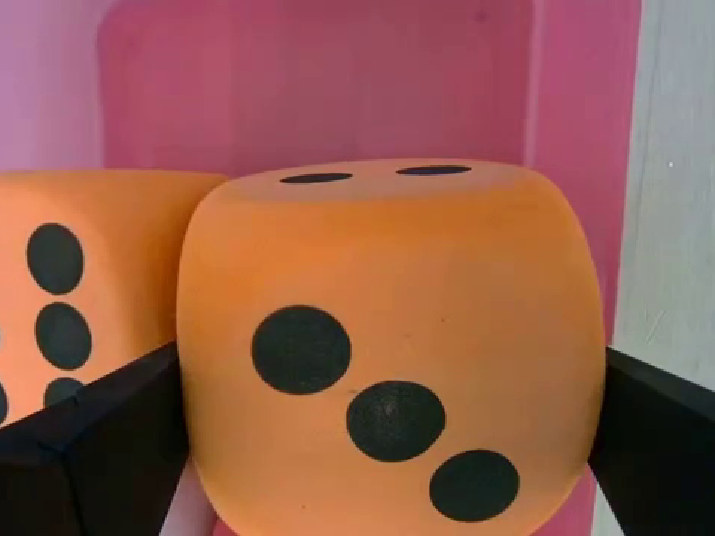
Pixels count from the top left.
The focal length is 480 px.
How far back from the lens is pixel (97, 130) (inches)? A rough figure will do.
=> 8 inches
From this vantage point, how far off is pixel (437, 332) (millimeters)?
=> 80 millimeters
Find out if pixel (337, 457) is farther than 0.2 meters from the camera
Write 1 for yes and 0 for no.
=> 0
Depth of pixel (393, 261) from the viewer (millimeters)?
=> 77 millimeters
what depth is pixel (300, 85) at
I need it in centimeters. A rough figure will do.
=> 18 centimeters
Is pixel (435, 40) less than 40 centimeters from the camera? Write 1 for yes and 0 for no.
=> 1
